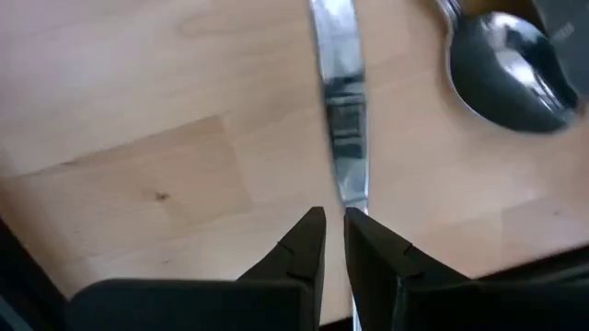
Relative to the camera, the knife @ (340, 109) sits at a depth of 0.131 m.
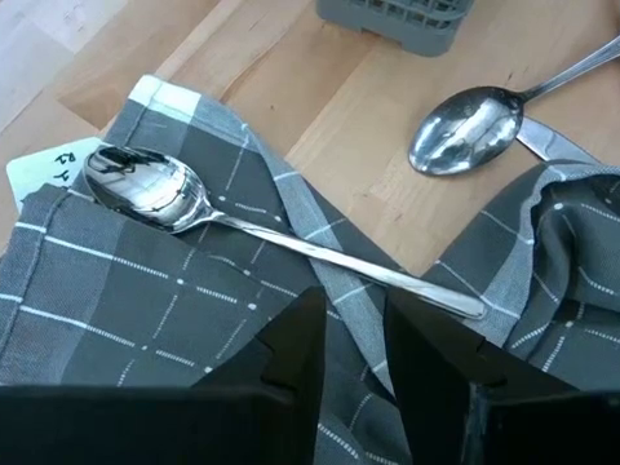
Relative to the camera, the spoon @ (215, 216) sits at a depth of 0.209 m.
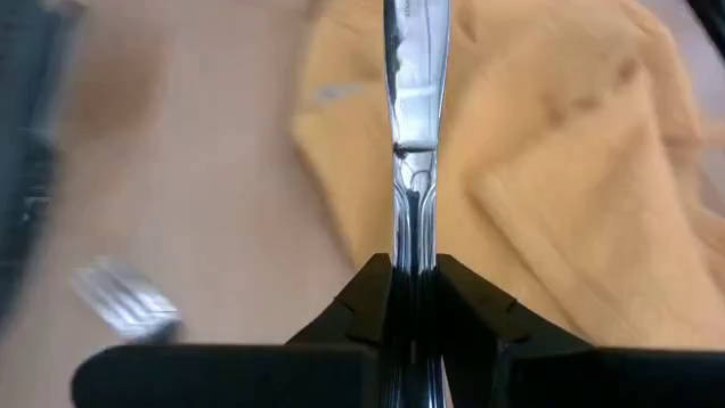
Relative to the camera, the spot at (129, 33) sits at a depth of 0.251 m.
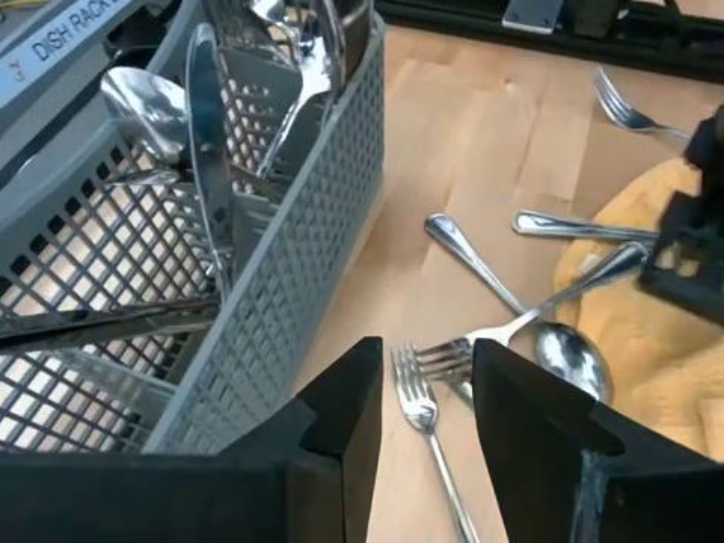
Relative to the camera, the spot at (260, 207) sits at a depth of 0.251 m.
